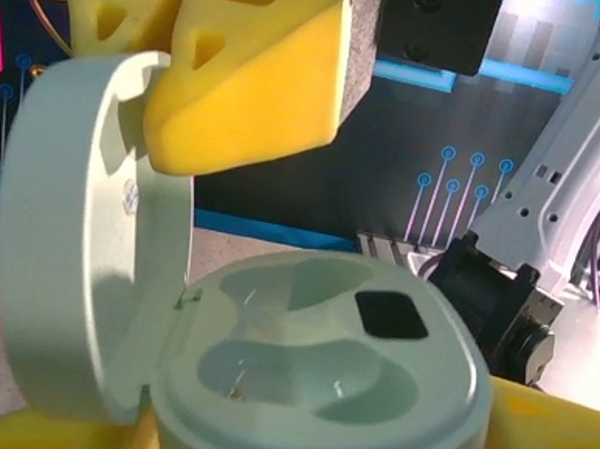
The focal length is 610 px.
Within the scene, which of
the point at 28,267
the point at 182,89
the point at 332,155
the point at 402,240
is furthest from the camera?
the point at 402,240

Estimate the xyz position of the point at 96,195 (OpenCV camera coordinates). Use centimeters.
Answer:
(-2.3, -0.3, 6.9)

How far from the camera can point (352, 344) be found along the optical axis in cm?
7.7

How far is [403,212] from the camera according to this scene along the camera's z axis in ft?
2.433

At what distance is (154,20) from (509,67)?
25.71 inches

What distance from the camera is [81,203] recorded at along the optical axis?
0.063 metres

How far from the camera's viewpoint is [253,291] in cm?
8.8

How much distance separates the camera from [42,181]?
6.3cm

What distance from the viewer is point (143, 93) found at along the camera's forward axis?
85 mm

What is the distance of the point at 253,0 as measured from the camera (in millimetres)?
97

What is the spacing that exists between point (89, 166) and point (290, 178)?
663mm

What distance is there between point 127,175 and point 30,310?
26 millimetres

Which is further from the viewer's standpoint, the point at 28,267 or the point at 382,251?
the point at 382,251

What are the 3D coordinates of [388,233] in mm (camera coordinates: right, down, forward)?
(110, 10, 754)

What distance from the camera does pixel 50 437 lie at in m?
0.070

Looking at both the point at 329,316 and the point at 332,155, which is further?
the point at 332,155

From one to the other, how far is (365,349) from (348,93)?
0.053 meters

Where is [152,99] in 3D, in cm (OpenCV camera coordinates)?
(-2.1, -1.8, 8.6)

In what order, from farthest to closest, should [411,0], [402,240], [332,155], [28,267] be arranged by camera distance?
[402,240] → [332,155] → [411,0] → [28,267]

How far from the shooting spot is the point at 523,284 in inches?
15.00

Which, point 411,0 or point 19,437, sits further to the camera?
point 411,0

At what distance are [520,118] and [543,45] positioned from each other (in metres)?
0.085
